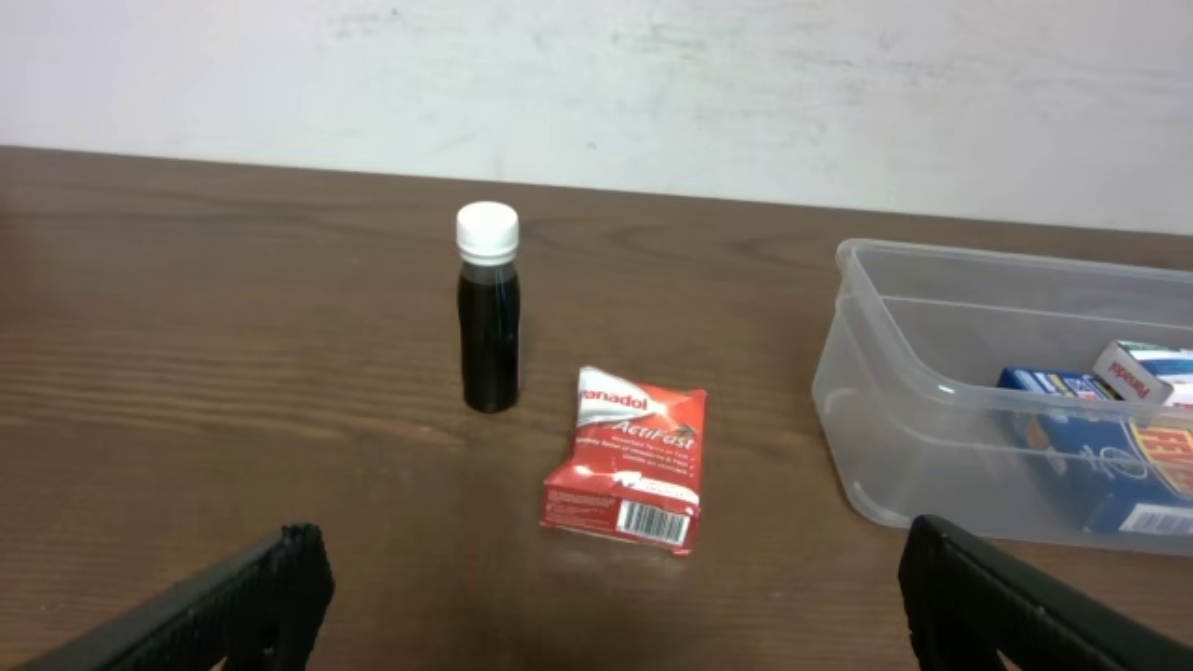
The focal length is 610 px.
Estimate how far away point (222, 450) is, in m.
0.30
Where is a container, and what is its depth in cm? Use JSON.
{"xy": [951, 314], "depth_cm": 33.5}
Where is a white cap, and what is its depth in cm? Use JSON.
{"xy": [487, 220], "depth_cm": 28.4}
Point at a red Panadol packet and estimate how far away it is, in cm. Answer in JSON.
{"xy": [623, 491], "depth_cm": 26.6}
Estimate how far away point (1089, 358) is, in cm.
35.0
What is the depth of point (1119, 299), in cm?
33.3
